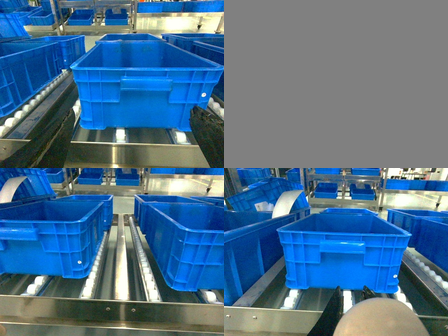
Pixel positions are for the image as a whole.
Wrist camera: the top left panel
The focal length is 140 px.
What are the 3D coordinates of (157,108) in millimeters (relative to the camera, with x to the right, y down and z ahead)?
(94, 50, 313)

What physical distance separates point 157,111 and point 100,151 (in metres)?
0.153

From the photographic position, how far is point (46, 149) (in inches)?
2.60

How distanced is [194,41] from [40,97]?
0.727 metres

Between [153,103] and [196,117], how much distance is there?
21.8 centimetres

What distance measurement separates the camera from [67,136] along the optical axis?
3.25 inches

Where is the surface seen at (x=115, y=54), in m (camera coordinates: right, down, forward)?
(-0.002, -0.157, 0.678)

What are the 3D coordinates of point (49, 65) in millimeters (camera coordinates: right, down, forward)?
(-301, -97, 633)

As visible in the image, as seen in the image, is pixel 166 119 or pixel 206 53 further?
pixel 206 53

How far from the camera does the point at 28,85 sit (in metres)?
0.493

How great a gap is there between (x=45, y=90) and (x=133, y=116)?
16.34 inches

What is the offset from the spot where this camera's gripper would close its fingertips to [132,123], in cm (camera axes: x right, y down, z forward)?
(3.2, 6.6, 23.4)

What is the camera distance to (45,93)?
554mm

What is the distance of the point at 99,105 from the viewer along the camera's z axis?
318mm

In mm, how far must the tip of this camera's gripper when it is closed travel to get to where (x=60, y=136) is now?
47

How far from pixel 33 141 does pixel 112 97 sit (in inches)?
9.39

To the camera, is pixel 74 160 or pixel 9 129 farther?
pixel 9 129

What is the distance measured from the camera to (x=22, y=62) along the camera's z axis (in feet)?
1.506

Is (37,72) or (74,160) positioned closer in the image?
(74,160)

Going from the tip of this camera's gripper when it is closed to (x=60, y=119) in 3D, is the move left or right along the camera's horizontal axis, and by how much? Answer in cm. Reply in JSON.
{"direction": "left", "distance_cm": 4.3}

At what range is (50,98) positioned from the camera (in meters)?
0.489

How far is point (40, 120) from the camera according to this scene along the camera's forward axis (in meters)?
0.380

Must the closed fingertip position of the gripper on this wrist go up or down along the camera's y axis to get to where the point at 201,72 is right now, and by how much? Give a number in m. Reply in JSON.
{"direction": "up", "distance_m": 0.051}

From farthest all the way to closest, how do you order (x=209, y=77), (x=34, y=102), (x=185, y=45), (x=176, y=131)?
(x=185, y=45) → (x=34, y=102) → (x=176, y=131) → (x=209, y=77)

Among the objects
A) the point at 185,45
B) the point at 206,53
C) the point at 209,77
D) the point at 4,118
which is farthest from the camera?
the point at 185,45

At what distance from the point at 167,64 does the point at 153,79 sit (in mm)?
374

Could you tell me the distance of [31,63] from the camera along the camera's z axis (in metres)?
0.506
